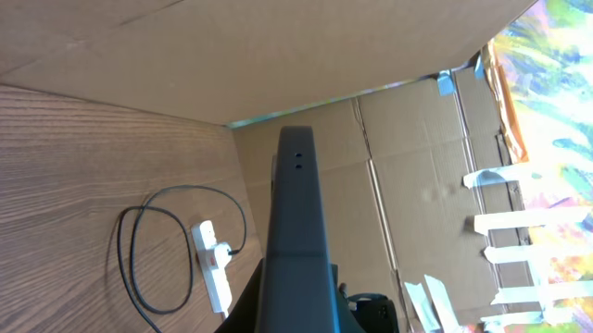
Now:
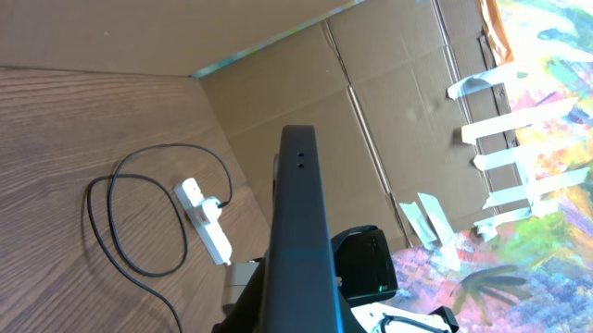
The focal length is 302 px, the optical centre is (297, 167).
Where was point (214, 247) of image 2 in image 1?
[216, 294]
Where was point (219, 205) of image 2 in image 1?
[229, 252]
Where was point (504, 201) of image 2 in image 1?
[514, 300]
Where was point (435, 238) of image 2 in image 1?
[438, 327]
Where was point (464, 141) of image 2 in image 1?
[476, 230]
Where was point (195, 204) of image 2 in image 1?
[207, 247]
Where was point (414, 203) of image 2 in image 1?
[420, 285]
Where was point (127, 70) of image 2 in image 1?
[176, 114]
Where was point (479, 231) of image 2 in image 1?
[486, 328]
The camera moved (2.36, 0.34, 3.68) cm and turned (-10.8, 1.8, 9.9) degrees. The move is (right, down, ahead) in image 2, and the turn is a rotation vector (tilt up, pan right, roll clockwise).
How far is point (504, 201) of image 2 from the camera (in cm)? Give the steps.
Same point in image 1: (514, 300)
Lens distortion: small
With the camera's turn undone = (514, 300) rotated by (10.8, -1.8, -9.9) degrees = (503, 200)
Parallax in x = 503 - 504 = -1 px, too small to triangulate
Depth by eye ≈ 97.6 cm
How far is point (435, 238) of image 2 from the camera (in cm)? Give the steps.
Same point in image 1: (438, 327)
Lens distortion: small
With the camera's turn undone = (438, 327) rotated by (10.8, -1.8, -9.9) degrees = (436, 236)
Parallax in y = 236 - 238 = -2 px, too small to triangulate
Depth by eye ≈ 103.4 cm
